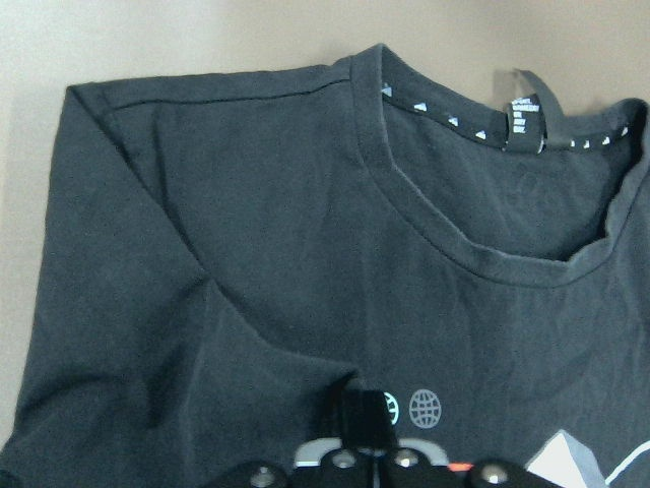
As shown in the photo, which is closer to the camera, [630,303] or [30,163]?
[30,163]

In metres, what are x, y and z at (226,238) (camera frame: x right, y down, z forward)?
(-0.046, -0.004, 0.218)

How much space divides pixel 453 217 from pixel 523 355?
0.084 metres

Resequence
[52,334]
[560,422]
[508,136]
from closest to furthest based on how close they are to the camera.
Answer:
[52,334]
[560,422]
[508,136]

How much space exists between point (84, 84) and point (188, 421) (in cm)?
15.7

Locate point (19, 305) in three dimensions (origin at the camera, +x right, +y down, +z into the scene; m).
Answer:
(-0.128, 0.025, 0.198)

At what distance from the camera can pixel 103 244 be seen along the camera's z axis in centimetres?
19.6

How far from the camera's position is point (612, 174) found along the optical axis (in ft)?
1.052

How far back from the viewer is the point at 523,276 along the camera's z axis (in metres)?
0.262

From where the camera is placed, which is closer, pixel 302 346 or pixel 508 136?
pixel 302 346

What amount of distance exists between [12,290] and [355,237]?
154 millimetres

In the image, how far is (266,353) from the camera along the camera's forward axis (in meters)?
0.194

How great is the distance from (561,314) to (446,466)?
19.6 cm

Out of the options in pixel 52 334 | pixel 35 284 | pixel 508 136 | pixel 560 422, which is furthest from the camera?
pixel 508 136

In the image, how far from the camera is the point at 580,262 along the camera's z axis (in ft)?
0.929

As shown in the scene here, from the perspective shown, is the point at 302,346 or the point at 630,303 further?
the point at 630,303

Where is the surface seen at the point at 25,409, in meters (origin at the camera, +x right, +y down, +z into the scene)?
(-0.109, 0.059, 0.171)

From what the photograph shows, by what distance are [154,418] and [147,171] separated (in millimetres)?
108

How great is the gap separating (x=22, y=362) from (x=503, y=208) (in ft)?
0.846

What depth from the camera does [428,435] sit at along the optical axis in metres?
0.224

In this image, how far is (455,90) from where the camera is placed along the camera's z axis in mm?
303

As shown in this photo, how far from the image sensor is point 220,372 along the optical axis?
188 millimetres

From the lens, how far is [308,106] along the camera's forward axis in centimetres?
24.7
